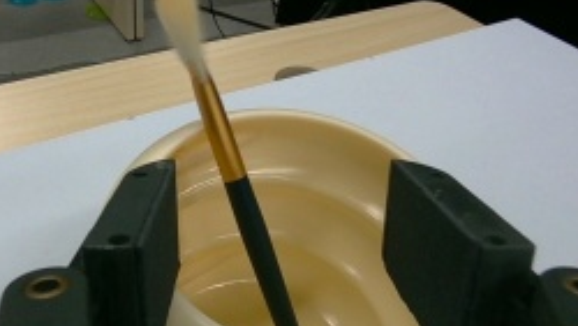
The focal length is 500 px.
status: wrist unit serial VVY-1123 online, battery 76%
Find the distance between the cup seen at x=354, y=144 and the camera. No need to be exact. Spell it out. One hundred fifty-eight millimetres
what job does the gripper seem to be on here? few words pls putting a brush in or taking it out of a cup
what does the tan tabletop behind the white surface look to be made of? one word wood
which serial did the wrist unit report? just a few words VVY-1123
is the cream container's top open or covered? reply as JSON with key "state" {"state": "open"}
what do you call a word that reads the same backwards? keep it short a palindrome
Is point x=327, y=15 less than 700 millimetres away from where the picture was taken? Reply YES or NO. NO
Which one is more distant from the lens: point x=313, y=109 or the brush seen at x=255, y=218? Point x=313, y=109
